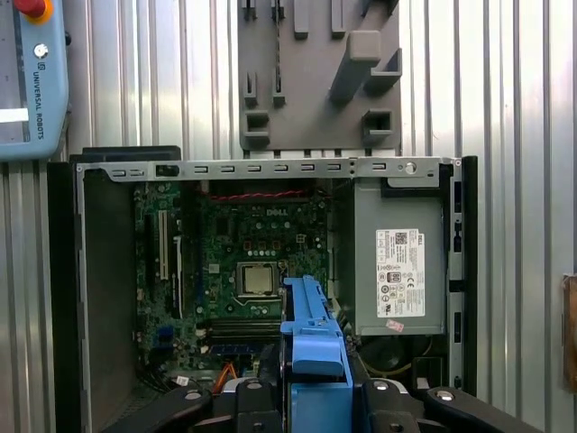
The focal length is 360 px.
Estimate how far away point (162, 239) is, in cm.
43.6
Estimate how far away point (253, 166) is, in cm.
29.4
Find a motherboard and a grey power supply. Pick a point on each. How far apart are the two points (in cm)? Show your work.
Motherboard: pixel (257, 262), depth ~ 44.9 cm
Grey power supply: pixel (401, 280), depth ~ 31.2 cm
Gap in the image plane ~ 13.8 cm
Depth gap = 44.9 - 31.2 = 13.7 cm
Straight-line distance = sqrt(gap in the image plane**2 + depth gap**2) = sqrt(13.8**2 + 13.7**2) = 19.4 cm
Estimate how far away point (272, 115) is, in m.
0.456
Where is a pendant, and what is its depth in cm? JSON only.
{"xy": [32, 81], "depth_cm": 42.0}
